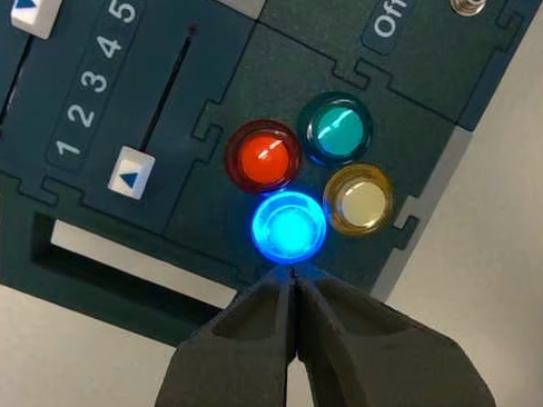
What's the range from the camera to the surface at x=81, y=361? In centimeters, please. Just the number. 30.8
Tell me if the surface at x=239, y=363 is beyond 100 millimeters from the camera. no
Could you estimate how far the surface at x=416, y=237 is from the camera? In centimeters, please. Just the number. 22.7
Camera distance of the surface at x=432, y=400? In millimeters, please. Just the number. 71
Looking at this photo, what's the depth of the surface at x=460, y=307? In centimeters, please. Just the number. 33.8
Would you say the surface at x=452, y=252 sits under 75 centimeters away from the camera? yes
